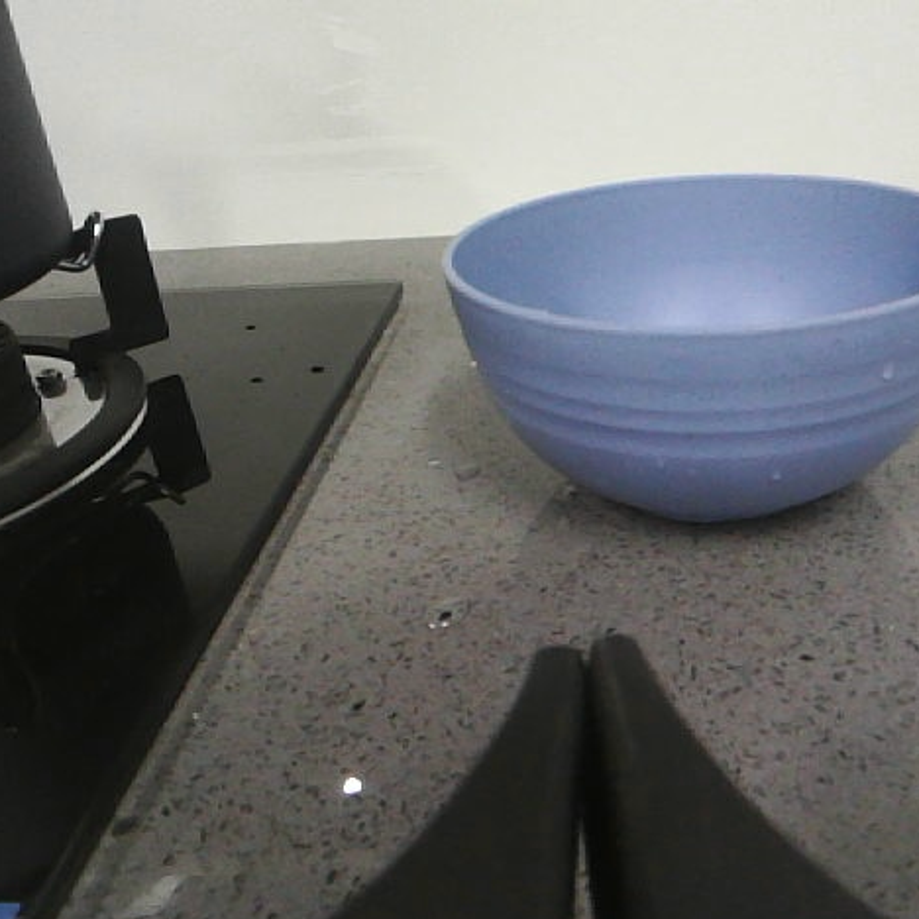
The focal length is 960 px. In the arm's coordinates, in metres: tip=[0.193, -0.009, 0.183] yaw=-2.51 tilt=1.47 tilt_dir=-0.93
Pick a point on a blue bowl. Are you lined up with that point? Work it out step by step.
Blue bowl: at (723, 344)
Going straight down, the gripper lands: below the image
Error right in the image ≈ 0.030 m
Error up in the image ≈ 0.100 m
Image right, in the arm's axes = (cos(yaw), sin(yaw)) = (cos(-2.51), sin(-2.51)) = (-0.807, -0.590)
Image up, in the arm's axes = (-sin(yaw), cos(yaw)) = (0.590, -0.807)
Move = error right · image right + error up · image up = 0.030 · (-0.807, -0.590) + 0.100 · (0.590, -0.807) = (0.035, -0.098) m
New position = tip + move = (0.193, -0.009) + (0.035, -0.098) = (0.228, -0.107) m
Length of the move = √(0.035² + (-0.098)²) = 0.104 m
Lined up (within 0.02 m)? 0.104 ≥ 0.02, so no
